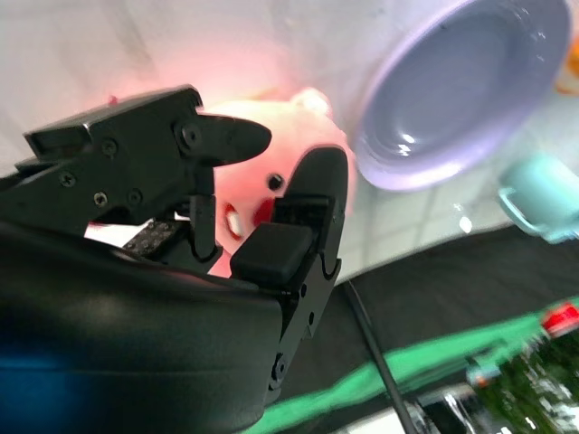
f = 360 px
Could you tell me how far apart the surface at (459, 353) and the surface at (546, 352) really are?

Estimated: 463.1 cm.

Could you tell me how far apart the surface at (513, 111) and the surface at (327, 345) really are?

Estimated: 73.6 cm.

Could you tell me how far apart the surface at (468, 375) and the surface at (335, 322) really are?

Estimated: 83.2 cm.

Is the surface at (476, 268) or the surface at (513, 111) the nearer one?

It's the surface at (513, 111).

If I'm looking through this camera, how far away is the surface at (459, 353)?

It's 104.5 cm away.

Of the surface at (546, 352) and the surface at (327, 345), which sits deeper in the scene?

The surface at (546, 352) is the farther one.

